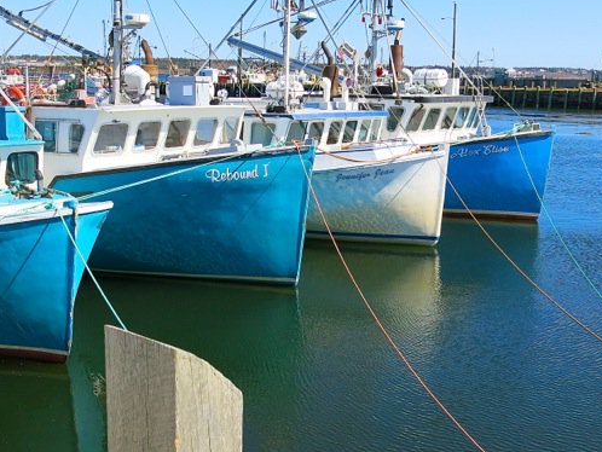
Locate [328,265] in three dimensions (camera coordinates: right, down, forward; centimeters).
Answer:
(52, 77, 1609)

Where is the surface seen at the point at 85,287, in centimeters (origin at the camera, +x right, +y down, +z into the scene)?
(-355, 101, 1324)

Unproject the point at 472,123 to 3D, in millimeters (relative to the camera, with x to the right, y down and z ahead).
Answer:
(4479, -2693, 21976)

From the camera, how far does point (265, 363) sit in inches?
425

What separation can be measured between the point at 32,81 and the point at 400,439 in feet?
48.7

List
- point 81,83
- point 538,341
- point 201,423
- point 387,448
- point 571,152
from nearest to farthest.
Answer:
point 201,423
point 387,448
point 538,341
point 81,83
point 571,152

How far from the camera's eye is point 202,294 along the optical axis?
13424 millimetres

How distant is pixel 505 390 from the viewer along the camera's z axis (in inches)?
391

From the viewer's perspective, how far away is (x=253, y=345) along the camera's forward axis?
1148 centimetres

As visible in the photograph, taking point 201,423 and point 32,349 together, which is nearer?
point 201,423

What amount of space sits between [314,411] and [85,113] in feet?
20.6

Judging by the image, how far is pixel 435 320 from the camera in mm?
12857

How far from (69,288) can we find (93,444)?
188 cm

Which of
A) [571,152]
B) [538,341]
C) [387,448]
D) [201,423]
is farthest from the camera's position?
[571,152]

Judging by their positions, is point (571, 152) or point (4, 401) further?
point (571, 152)

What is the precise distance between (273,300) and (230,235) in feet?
4.24

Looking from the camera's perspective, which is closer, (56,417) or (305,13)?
(56,417)

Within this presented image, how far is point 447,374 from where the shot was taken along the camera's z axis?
10456mm

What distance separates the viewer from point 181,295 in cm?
1324

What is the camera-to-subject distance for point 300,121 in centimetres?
1657

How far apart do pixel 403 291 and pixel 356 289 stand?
0.83 meters

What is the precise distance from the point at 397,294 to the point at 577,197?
1305 cm

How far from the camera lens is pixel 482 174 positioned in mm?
20786
